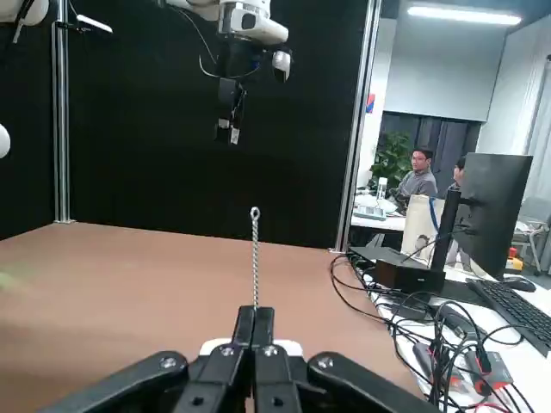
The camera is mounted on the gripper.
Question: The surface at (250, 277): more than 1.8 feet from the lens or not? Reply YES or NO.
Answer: YES

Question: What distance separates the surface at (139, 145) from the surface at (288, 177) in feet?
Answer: About 2.0 feet apart.

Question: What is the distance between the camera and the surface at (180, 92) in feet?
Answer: Estimated at 4.3 feet.

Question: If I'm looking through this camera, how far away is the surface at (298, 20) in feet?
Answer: The surface at (298, 20) sits about 4.0 feet away.

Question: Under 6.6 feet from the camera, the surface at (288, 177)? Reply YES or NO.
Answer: YES

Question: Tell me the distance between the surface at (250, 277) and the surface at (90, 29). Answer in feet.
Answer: About 3.6 feet.

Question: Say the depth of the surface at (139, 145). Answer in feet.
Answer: 4.4 feet or so.

